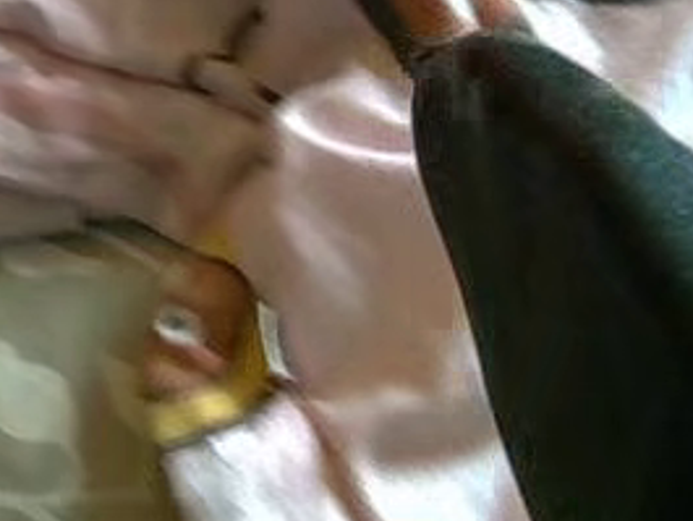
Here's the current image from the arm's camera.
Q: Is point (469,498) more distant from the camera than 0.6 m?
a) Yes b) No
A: b) No
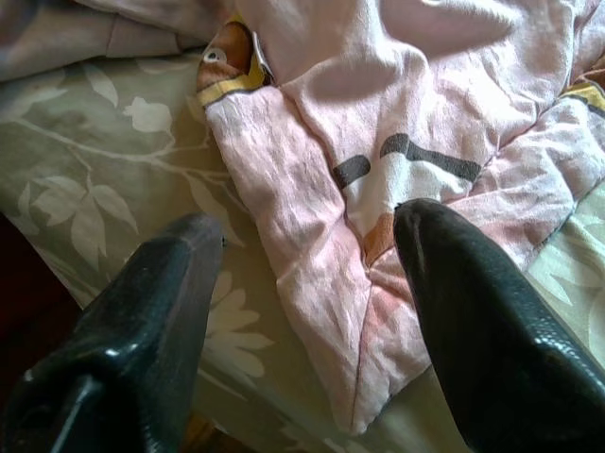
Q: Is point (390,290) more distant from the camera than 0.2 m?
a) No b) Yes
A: a) No
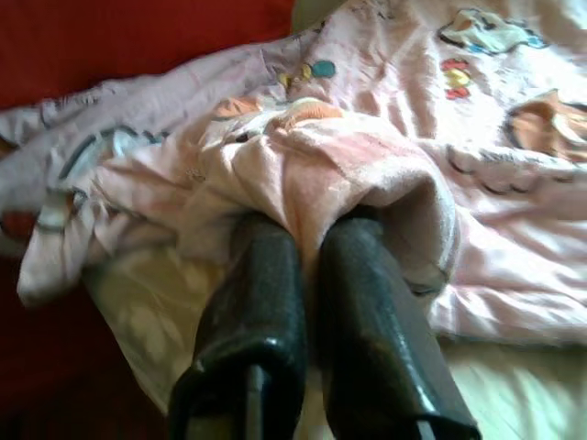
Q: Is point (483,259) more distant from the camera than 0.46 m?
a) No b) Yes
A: a) No
